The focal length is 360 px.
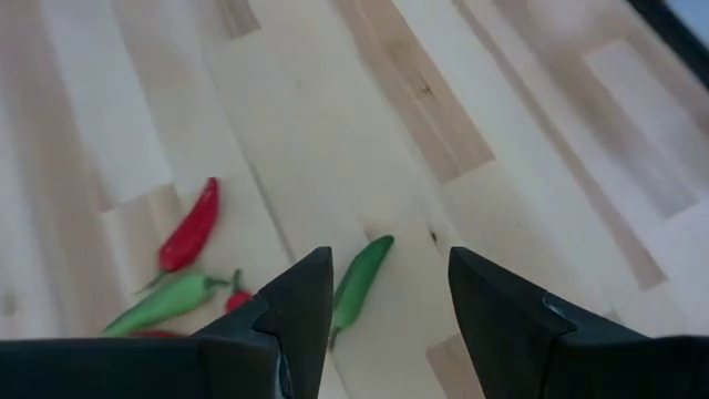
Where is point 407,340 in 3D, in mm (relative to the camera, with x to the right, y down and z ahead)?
(25, 71, 184)

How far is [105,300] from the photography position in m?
0.194

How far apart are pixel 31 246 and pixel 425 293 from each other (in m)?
0.225

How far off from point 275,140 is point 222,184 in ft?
0.135

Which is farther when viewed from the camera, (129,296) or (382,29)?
(382,29)

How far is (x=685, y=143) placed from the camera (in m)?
0.212

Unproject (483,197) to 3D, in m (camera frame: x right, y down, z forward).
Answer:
(0.072, -0.003, 0.206)

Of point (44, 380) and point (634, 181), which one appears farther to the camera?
point (634, 181)

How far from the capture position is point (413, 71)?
9.14 inches

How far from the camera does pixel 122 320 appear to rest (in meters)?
0.184

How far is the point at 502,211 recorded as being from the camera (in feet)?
0.666

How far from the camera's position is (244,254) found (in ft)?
0.654

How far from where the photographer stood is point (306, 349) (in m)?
0.075

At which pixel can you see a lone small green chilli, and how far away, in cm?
[359,284], 18.1 cm

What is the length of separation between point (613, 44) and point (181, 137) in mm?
286

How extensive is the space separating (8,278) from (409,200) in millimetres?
229

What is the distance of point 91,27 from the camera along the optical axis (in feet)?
0.820

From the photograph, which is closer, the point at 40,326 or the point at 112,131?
the point at 40,326
